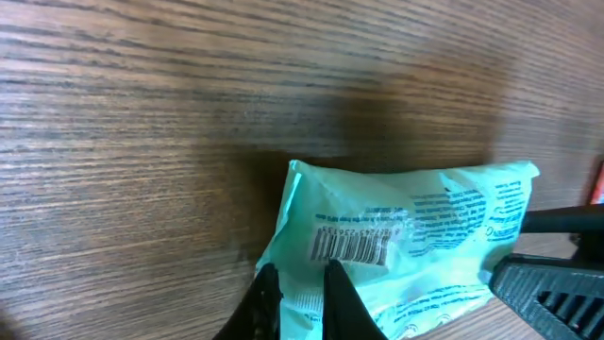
Determine how far the end effector tips are from the teal packet at <418, 228>.
Answer: About 4.5 centimetres from the teal packet at <418, 228>.
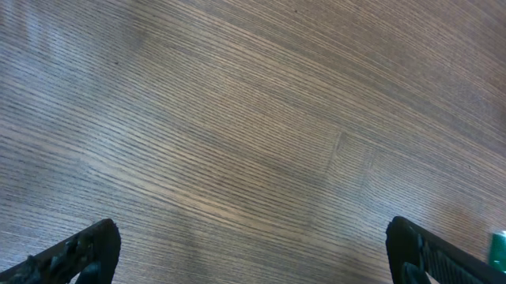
Determine how far the end effector tips are from the green-lidded jar at <494, 253>.
Answer: About 29.1 centimetres from the green-lidded jar at <494, 253>.
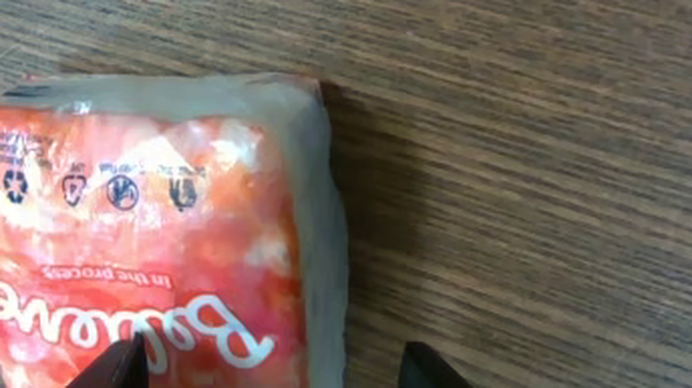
Determine how far the end effector tips are from the orange-red snack packet at <149, 204>.
Answer: About 3.3 centimetres from the orange-red snack packet at <149, 204>.
